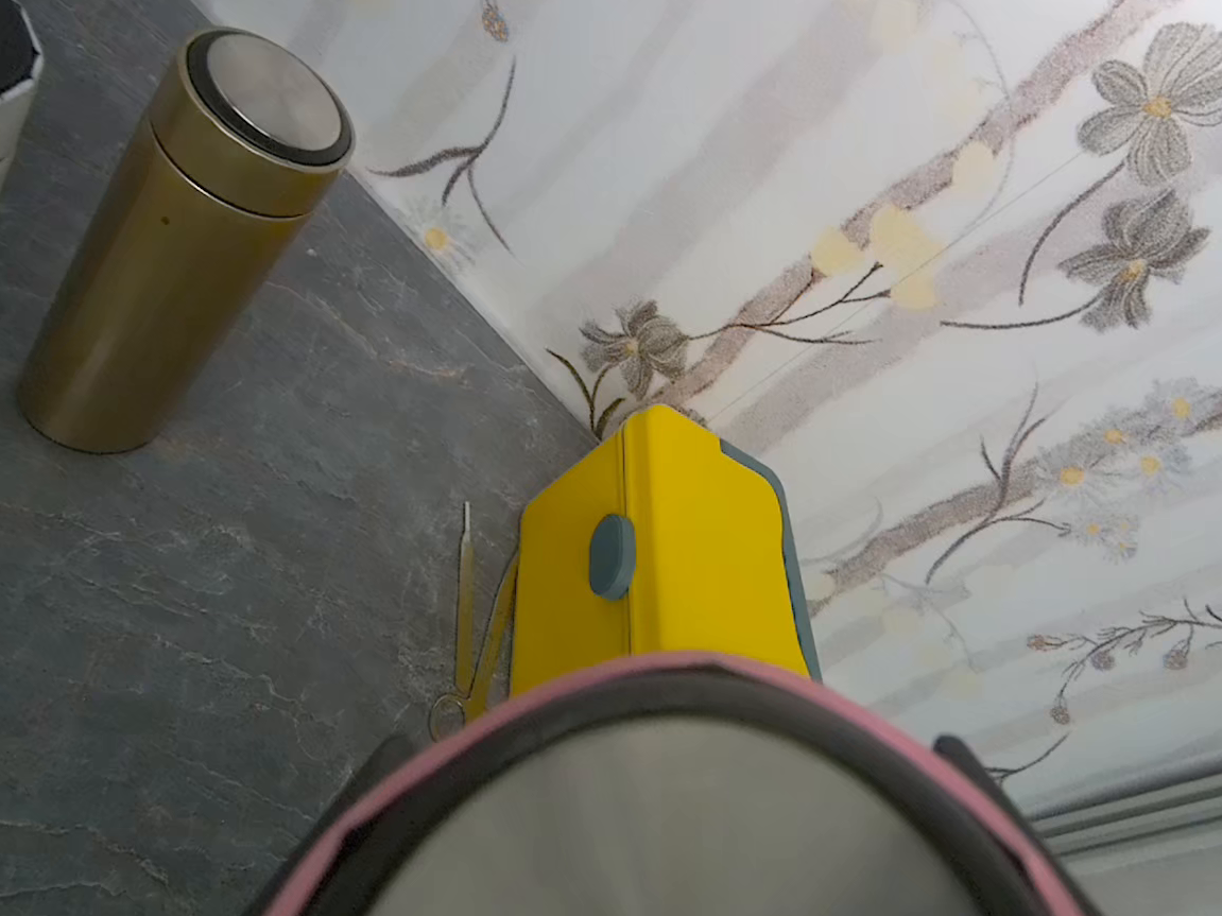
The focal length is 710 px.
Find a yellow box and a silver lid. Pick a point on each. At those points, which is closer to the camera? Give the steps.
Yellow box: pixel (665, 503), depth ~ 42.6 cm
Silver lid: pixel (275, 91), depth ~ 26.2 cm
Depths: 26.2 < 42.6
Answer: silver lid
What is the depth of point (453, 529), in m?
0.484
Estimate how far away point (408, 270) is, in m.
0.567
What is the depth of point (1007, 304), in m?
0.562
